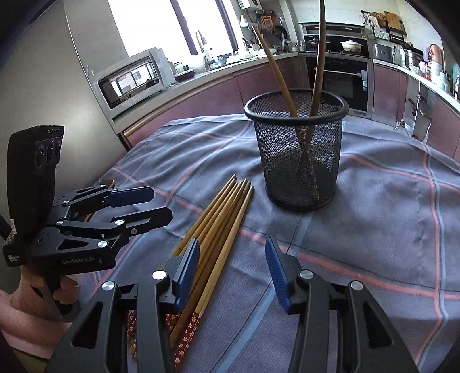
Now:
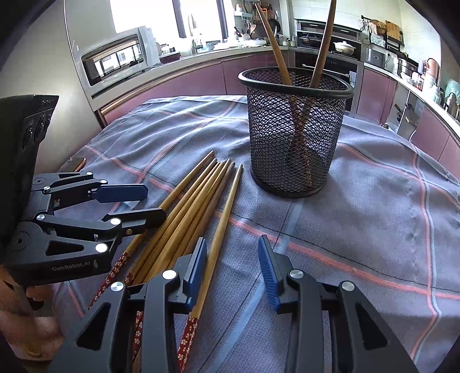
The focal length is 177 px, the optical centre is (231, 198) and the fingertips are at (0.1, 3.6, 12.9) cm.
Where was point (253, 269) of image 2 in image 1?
[266, 276]
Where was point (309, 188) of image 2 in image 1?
[317, 202]
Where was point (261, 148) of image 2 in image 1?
[272, 167]
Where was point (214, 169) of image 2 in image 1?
[233, 189]
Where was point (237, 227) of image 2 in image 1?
[253, 241]
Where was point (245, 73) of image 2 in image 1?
[251, 103]
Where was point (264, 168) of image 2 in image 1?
[276, 186]
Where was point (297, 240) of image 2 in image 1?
[306, 251]
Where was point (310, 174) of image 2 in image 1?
[317, 189]
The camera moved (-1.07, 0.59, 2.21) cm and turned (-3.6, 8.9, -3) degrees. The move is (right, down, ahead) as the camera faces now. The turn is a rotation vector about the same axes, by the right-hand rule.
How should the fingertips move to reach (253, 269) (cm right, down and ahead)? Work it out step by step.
Match in image 1: (266, 276)
Lens distortion: too large to triangulate
Depth ≈ 11.5 cm
Right of the camera ≈ 1.5 cm
Down from the camera ≈ 4.9 cm
From the fingertips = (right, down, depth) - fingertips = (1.5, 4.9, 11.5) - (0.1, 3.6, 12.9) = (1.4, 1.3, -1.4) cm
Is that point where the fingertips would close? yes
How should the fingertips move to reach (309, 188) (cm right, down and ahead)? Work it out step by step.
Match in image 1: (317, 202)
Lens distortion: too large to triangulate
Depth ≈ 14.4 cm
Right of the camera ≈ 6.8 cm
Down from the camera ≈ -0.9 cm
From the fingertips = (right, down, depth) - fingertips = (6.8, -0.9, 14.4) - (0.1, 3.6, 12.9) = (6.7, -4.5, 1.5) cm
Is that point where the fingertips would close? no
